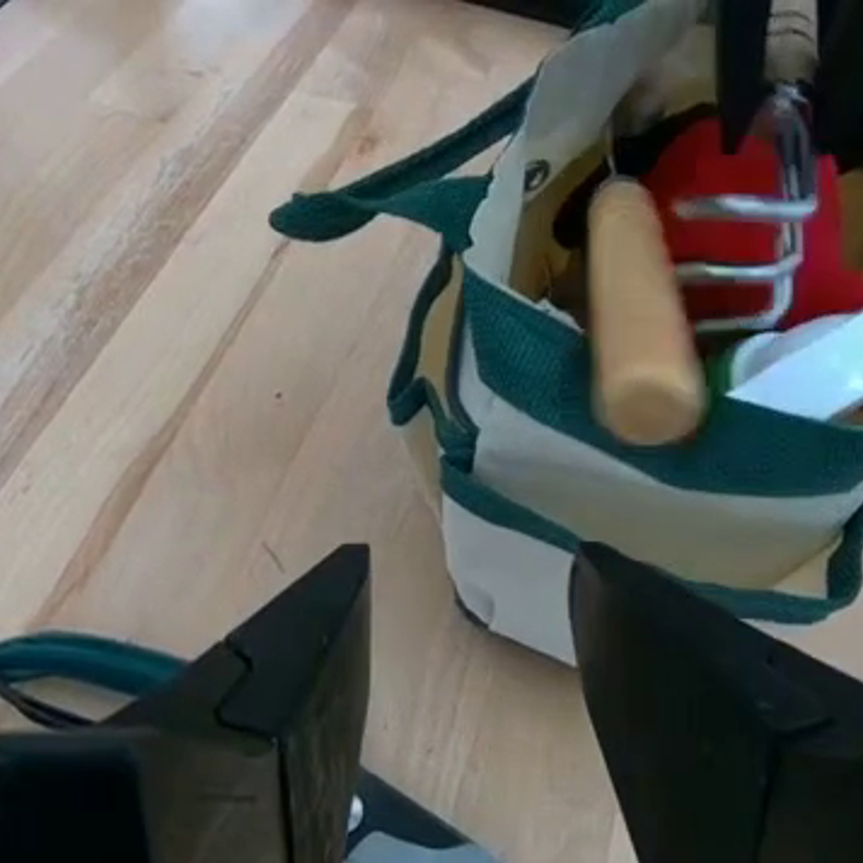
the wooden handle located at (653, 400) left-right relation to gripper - right
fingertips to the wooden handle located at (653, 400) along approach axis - 4 cm
